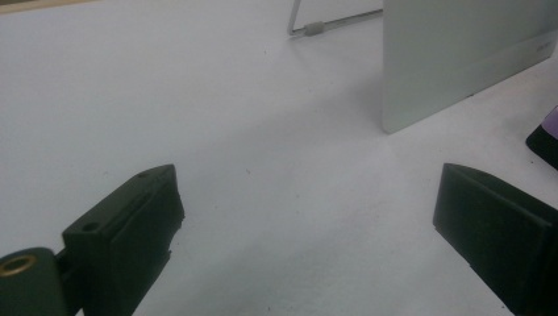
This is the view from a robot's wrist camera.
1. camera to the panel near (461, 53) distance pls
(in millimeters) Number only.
194
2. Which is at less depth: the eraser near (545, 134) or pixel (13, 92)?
eraser near (545, 134)
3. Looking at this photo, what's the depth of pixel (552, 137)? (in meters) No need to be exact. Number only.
0.17
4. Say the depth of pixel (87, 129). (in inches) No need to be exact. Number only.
7
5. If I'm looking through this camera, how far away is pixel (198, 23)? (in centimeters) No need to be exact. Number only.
29
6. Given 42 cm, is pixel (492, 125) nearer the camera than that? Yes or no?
yes
